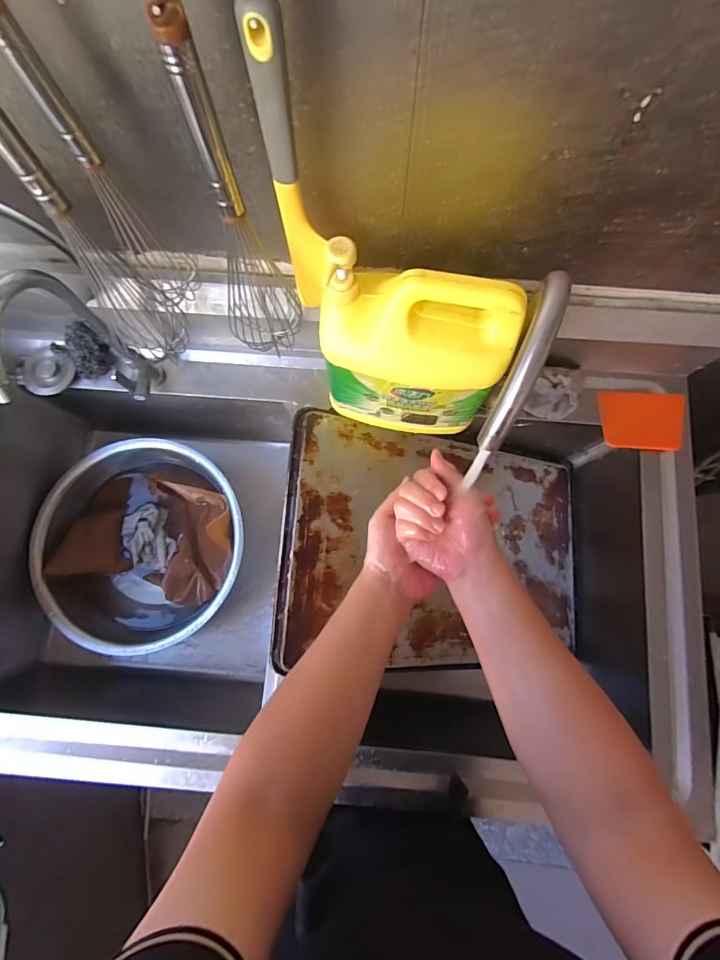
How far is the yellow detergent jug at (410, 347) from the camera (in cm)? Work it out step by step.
Edge pixels: (319, 308), (512, 359)
Physical size: about 24.6 cm
Size in the image = sqrt((512 - 319)^2 + (359 - 308)^2) = 200 px
Focal length: about 430 px
Distance = focal length * physical size / size in the image = 430 * 24.6 / 200 = 52.9 cm
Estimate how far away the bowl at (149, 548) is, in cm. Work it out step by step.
Edge pixels: (136, 438), (136, 657)
Physical size: about 42.5 cm
Size in the image = 657 - 438 = 219 px
Distance = focal length * physical size / size in the image = 430 * 42.5 / 219 = 83.4 cm
